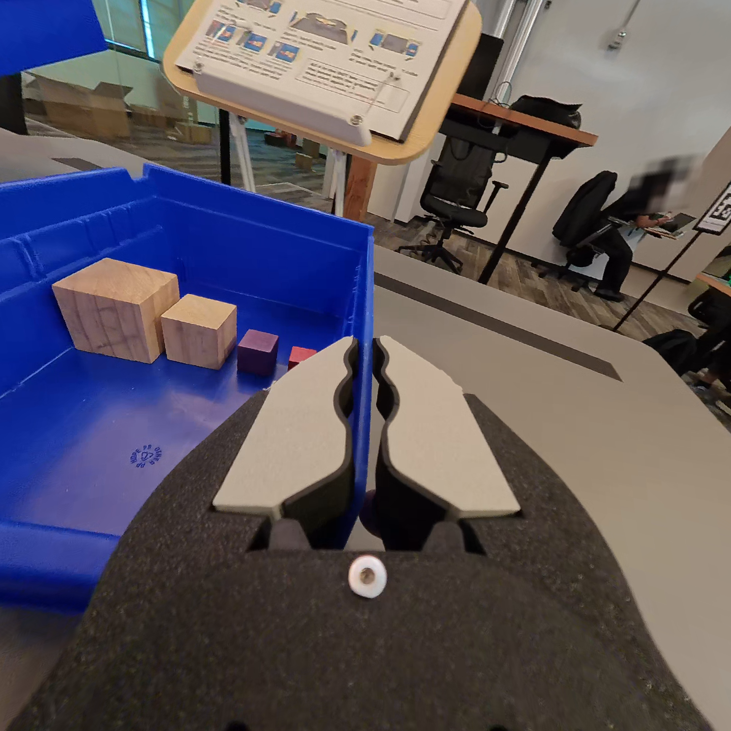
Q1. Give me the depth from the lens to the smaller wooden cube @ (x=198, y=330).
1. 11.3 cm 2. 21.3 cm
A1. 2

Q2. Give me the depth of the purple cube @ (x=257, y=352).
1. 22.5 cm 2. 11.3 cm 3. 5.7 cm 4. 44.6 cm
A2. 1

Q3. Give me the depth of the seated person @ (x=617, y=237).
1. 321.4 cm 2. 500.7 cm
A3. 1

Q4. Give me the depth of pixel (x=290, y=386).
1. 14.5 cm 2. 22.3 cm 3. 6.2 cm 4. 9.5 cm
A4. 4

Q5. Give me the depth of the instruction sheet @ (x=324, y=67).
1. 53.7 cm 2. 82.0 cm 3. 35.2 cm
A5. 3

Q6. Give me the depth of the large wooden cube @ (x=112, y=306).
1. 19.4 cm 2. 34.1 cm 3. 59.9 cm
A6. 1

